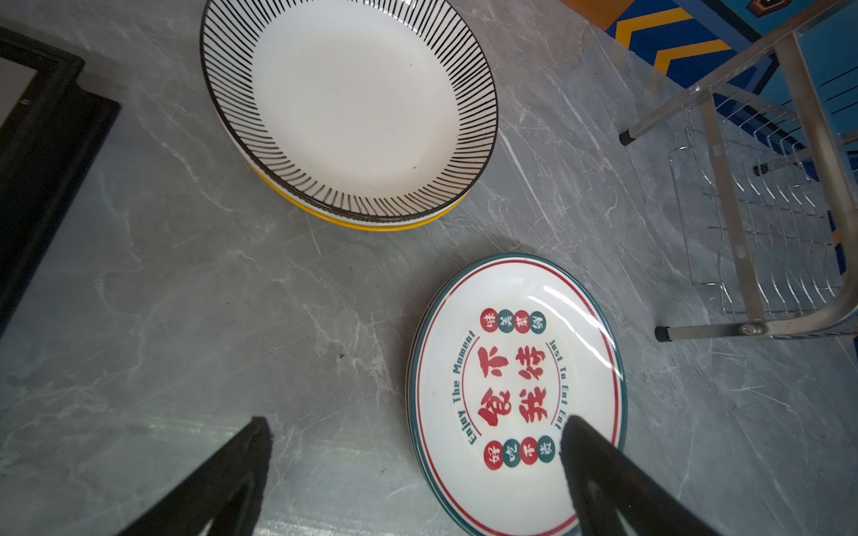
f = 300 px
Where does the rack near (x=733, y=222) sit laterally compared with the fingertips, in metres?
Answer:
right 0.296 m
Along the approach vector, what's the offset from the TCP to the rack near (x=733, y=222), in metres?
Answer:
0.205 m
